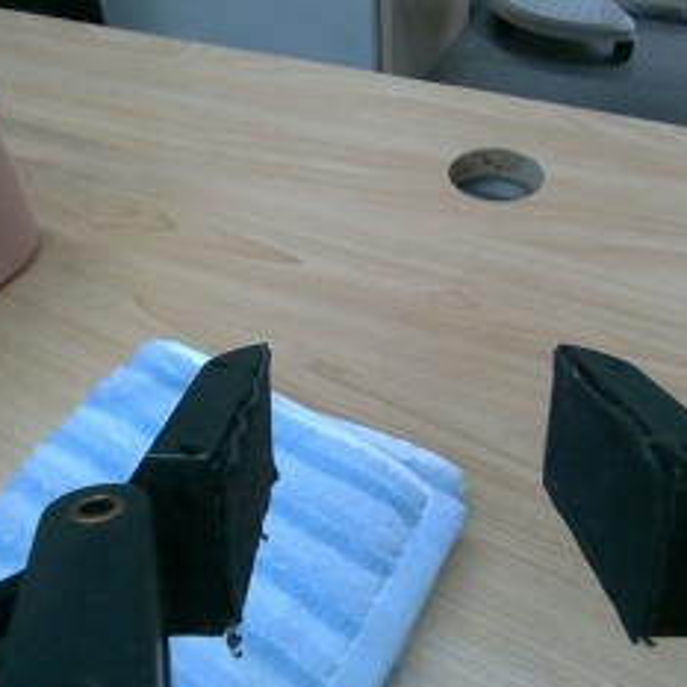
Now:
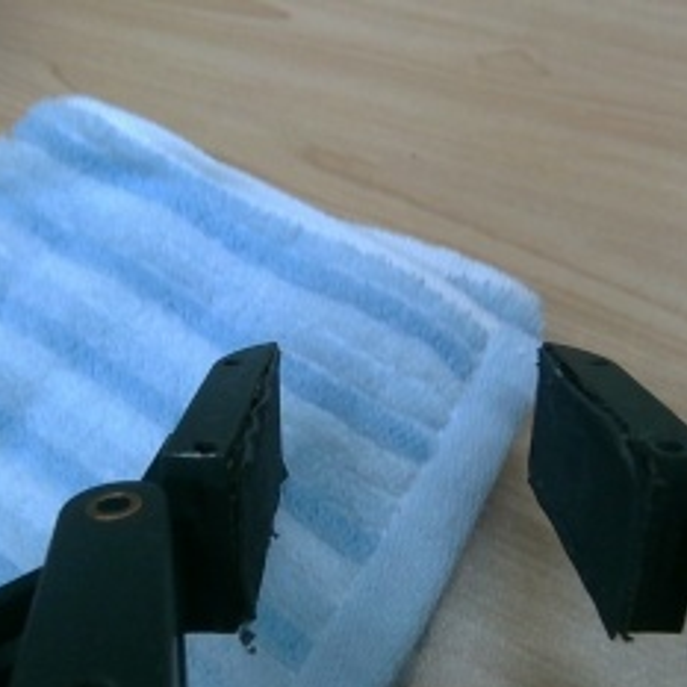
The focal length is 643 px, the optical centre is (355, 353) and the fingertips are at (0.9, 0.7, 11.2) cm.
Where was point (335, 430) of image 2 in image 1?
[335, 558]
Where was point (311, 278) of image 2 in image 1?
[319, 462]
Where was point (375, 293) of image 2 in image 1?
[359, 473]
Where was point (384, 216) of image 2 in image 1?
[365, 411]
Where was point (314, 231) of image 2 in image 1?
[322, 431]
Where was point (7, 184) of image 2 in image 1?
[126, 397]
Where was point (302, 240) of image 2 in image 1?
[314, 437]
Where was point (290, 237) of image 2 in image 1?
[307, 435]
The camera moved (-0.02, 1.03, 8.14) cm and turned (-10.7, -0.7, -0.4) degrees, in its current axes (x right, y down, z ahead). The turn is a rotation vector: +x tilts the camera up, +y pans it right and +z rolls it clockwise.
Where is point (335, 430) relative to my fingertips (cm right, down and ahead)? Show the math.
Match in image 1: (335, 558)
Lens distortion: small
Corrected for the turn = (335, 558) rotated by (10.7, 0.7, 0.4) degrees = (343, 432)
Parallax in x = 343 - 335 = 8 px, too small to triangulate
Depth by eye ≈ 10.9 cm
Right of the camera = (x - centre x) × depth / focal length = (335 - 355) × 10.9 / 643 = -0.3 cm
Down from the camera = (y - centre y) × depth / focal length = (430 - 353) × 10.9 / 643 = 1.3 cm
Offset = (right, down, depth) - fingertips = (-0.3, 1.3, 10.9) - (0.9, 0.7, 11.2) = (-1.2, 0.6, -0.3) cm
Between the fingers? yes
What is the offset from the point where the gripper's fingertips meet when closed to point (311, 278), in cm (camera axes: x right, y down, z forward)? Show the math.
Match in image 1: (319, 462)
Lens distortion: small
Corrected for the turn = (319, 462) rotated by (10.7, 0.7, 0.4) degrees = (327, 341)
Parallax in y = 341 - 278 = 63 px
Pixels from centre = 341 - 353 = -12 px
Depth = (focal length × move down - pixels from centre × move ahead) / parallax = (643 × 1.03 - (-12) × 8.14) / 63 = (662.29 - (-97.68)) / 63 = 759.97 / 63 = 12.1 cm
Right of the camera = (x - centre x) × depth / focal length = (311 - 355) × 12.1 / 643 = -0.8 cm
Down from the camera = (y - centre y) × depth / focal length = (278 - 353) × 12.1 / 643 = -1.4 cm
Offset = (right, down, depth) - fingertips = (-0.8, -1.4, 12.1) - (0.9, 0.7, 11.2) = (-1.7, -2.1, 0.9) cm
Between the fingers? maybe
